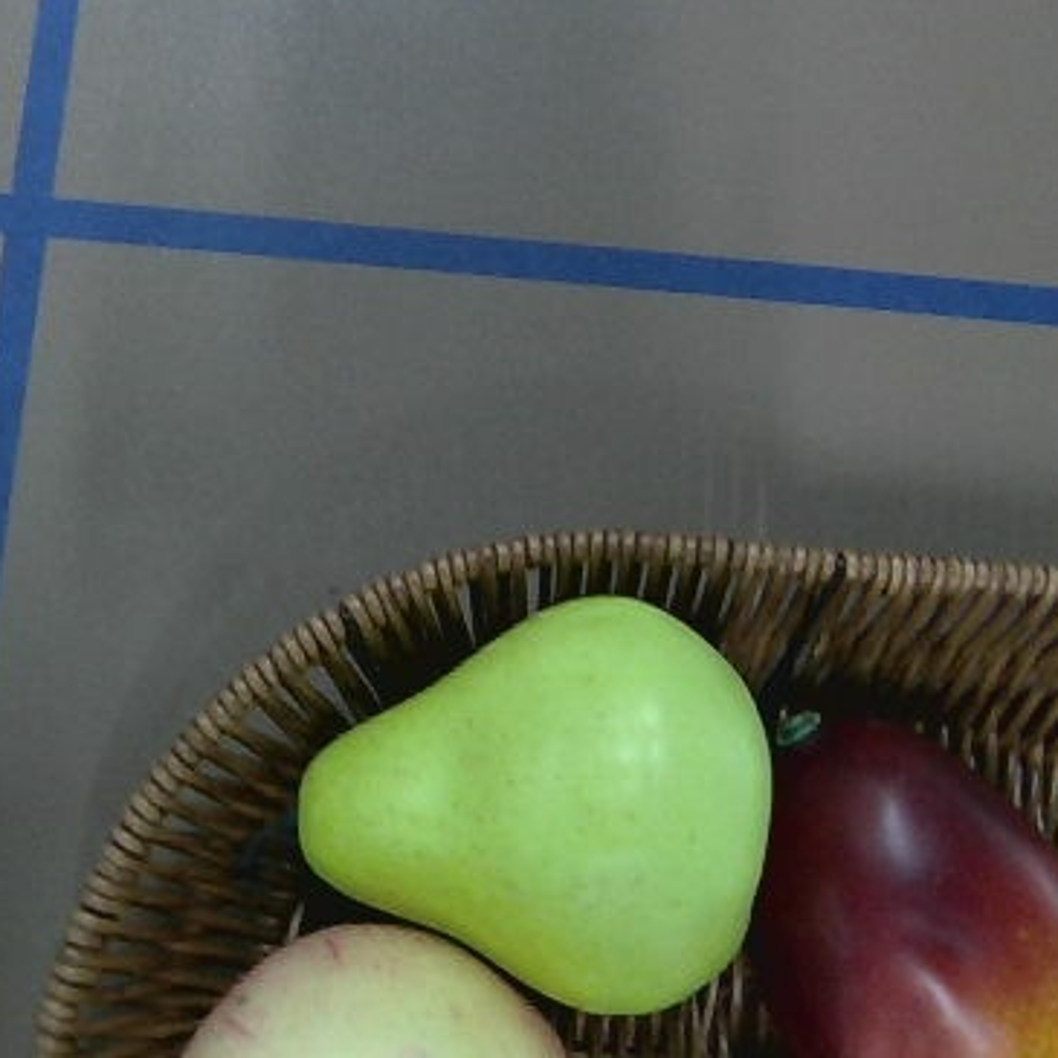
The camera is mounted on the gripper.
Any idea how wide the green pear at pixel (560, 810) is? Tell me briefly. The real-world width of the green pear at pixel (560, 810) is close to 6.9 centimeters.
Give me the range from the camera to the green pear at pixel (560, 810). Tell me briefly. Measured from the camera, the green pear at pixel (560, 810) is 22.8 centimeters away.
